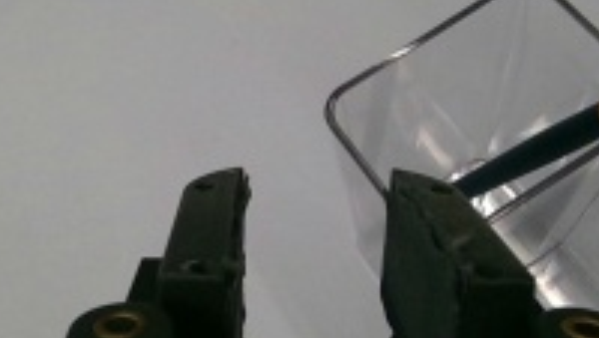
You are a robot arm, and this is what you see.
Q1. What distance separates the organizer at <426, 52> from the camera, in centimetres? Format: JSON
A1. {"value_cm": 15.8}

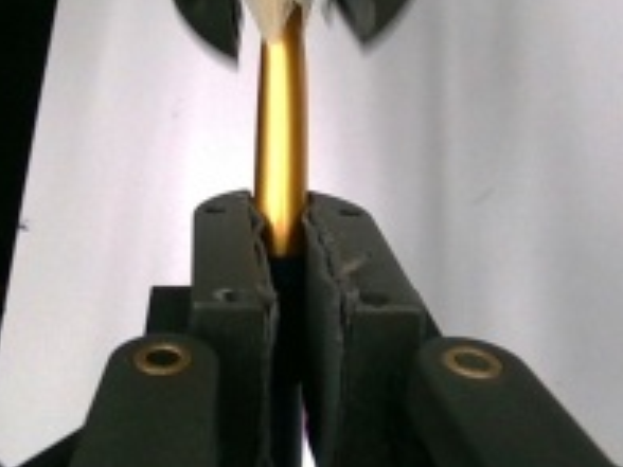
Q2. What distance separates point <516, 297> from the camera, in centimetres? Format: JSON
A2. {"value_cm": 20.0}

